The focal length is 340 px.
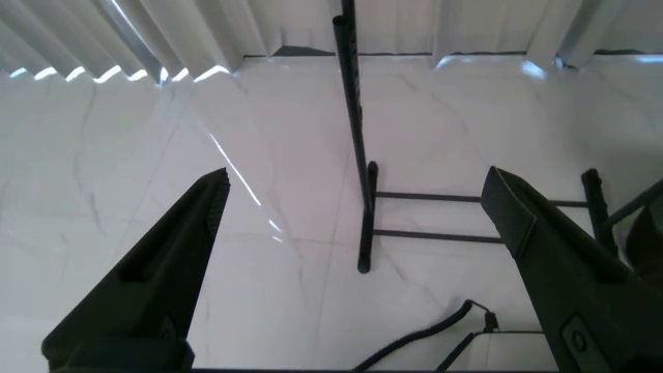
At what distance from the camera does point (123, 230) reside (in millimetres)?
1277

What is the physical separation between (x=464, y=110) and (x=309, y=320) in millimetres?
969

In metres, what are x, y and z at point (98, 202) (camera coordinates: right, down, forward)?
(-0.933, 0.055, 1.357)

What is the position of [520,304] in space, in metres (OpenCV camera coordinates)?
(0.553, 0.332, 0.960)

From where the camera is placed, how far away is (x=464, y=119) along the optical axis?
1295mm

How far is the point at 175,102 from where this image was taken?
156.6 centimetres

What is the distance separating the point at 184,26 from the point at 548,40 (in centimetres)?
146.2

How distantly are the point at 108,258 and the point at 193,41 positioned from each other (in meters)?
0.97

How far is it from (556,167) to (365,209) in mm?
682

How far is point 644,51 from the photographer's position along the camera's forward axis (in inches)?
51.17

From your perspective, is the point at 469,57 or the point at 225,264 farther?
the point at 469,57

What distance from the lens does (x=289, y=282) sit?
3.580 ft

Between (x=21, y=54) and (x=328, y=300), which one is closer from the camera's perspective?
(x=328, y=300)

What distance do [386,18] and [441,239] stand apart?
0.91 metres

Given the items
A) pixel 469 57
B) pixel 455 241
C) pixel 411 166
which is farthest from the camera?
pixel 469 57

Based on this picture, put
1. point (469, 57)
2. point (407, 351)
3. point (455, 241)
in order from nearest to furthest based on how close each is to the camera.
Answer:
point (407, 351)
point (455, 241)
point (469, 57)

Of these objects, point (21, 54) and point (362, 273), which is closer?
point (362, 273)

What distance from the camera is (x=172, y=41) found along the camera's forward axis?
4.775ft

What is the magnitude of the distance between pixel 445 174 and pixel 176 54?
127.6 centimetres

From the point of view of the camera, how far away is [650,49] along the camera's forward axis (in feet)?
4.23

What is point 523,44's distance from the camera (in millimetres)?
1358

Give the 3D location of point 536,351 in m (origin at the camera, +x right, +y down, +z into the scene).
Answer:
(0.543, 0.426, 0.870)

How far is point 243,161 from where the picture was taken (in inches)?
53.33
